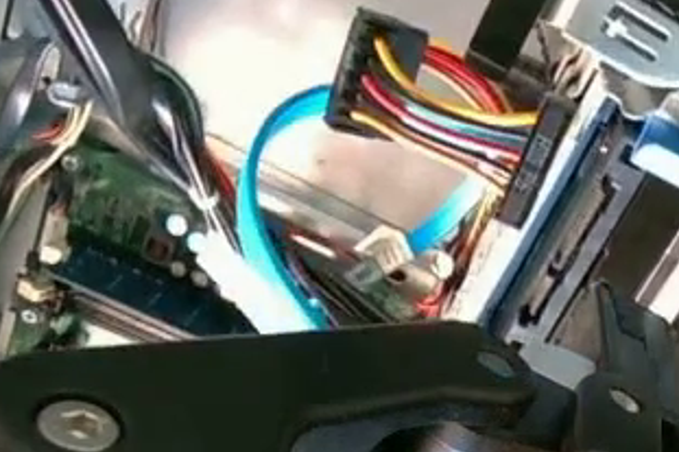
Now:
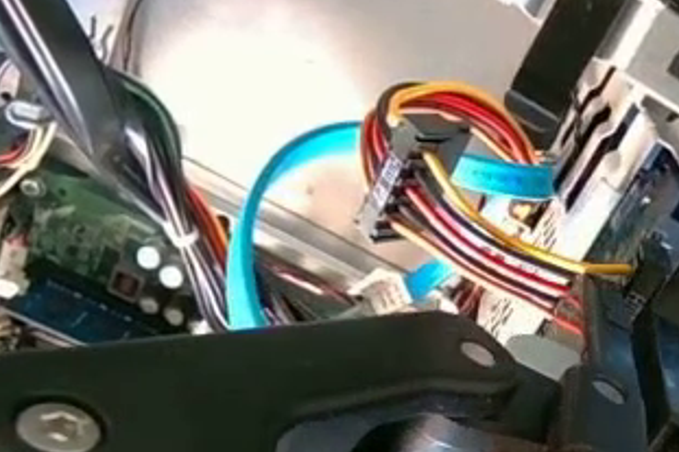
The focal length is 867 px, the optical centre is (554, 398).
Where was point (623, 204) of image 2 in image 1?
[587, 156]
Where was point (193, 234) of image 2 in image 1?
[214, 198]
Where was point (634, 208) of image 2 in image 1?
[594, 158]
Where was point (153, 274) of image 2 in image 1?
[181, 240]
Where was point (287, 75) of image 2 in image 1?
[298, 55]
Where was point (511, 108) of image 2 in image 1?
[472, 65]
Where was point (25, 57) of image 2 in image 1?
[66, 40]
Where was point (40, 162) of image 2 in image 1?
[78, 139]
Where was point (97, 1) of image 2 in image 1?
out of view
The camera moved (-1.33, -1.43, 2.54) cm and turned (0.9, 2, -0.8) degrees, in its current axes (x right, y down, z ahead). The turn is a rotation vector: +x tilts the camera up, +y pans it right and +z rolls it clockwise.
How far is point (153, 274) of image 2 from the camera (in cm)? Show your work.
In image 1: (181, 240)
Lens distortion: small
With the camera's turn undone = (181, 240) rotated by (-0.9, -2, 0.8) degrees = (148, 246)
Shift in y = 246 - 274 = -28 px
Pixels from centre = 246 - 398 = -152 px
Depth = (focal length * move down - pixels from centre * move ahead) / shift = (867 * (-1.43) - (-152) * 2.54) / (-28) = (-1239.81 - (-386.08)) / (-28) = -853.73 / (-28) = 30.5 cm
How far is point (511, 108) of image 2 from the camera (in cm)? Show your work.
In image 1: (472, 65)
Lens distortion: small
With the camera's turn undone = (472, 65) rotated by (-0.9, -2, 0.8) degrees = (446, 78)
Shift in x = 446 - 511 = -65 px
Pixels from centre = 446 - 554 = -108 px
Depth = (focal length * move right - pixels from centre * move ahead) / shift = (867 * (-1.33) - (-108) * 2.54) / (-65) = (-1153.11 - (-274.32)) / (-65) = -878.79 / (-65) = 13.5 cm
